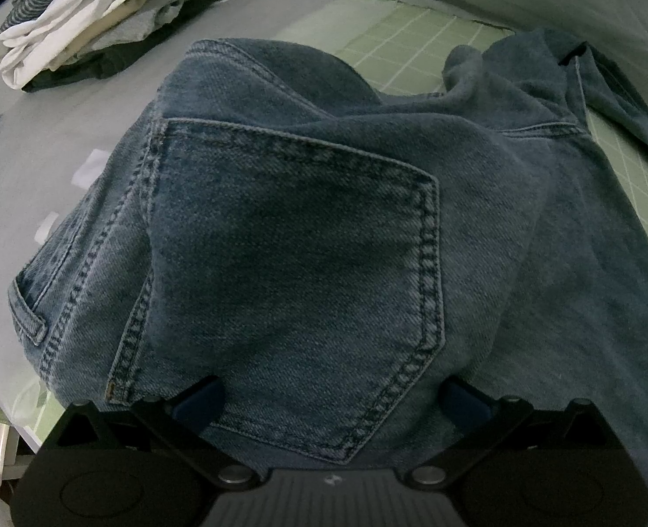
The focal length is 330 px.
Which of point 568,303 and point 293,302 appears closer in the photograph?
point 293,302

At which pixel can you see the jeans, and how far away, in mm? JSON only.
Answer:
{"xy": [315, 255], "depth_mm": 111}

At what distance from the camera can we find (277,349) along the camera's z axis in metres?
0.116

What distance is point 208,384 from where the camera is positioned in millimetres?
107

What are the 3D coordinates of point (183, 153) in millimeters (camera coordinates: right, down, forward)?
(-47, -38, 99)

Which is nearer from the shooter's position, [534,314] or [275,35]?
[534,314]

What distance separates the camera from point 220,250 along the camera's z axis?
0.104m

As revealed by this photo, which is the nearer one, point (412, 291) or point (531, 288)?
point (412, 291)

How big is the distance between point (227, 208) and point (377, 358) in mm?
73

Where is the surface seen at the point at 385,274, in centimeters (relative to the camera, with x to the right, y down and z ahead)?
(2.1, 0.4, 11.2)

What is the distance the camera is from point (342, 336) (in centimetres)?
11.4

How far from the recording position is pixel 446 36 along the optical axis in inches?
10.14

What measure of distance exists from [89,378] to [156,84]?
0.252 metres

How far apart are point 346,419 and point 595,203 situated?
199mm

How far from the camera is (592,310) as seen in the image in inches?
5.46

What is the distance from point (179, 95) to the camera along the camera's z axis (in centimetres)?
10.0

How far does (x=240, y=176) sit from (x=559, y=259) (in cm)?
15.6

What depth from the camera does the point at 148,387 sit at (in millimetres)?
115
